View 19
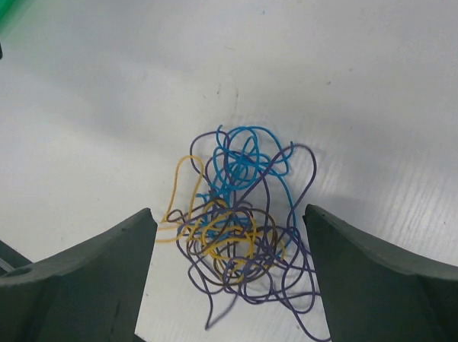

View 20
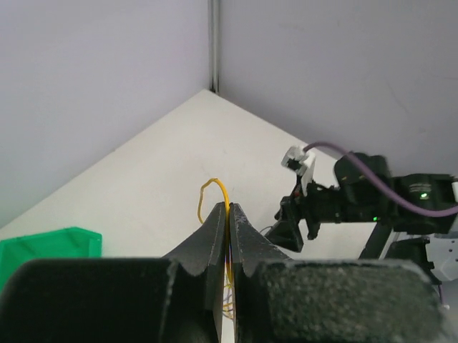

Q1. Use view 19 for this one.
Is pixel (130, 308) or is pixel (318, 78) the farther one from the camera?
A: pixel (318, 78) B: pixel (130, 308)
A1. A

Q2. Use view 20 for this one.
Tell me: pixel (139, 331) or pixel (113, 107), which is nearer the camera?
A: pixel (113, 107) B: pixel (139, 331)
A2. B

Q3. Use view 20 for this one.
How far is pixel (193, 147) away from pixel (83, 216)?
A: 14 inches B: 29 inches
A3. A

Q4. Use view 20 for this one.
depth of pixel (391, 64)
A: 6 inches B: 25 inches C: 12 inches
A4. B

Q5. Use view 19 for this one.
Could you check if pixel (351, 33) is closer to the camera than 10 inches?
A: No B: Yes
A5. B

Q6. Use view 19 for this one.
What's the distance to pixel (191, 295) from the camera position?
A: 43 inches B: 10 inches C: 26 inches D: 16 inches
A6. B

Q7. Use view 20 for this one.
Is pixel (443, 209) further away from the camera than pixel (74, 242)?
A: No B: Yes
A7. A

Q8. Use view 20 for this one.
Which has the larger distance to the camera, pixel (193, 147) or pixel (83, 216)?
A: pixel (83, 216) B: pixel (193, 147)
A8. B

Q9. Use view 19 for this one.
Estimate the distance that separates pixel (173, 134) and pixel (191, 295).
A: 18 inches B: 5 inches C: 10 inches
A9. B

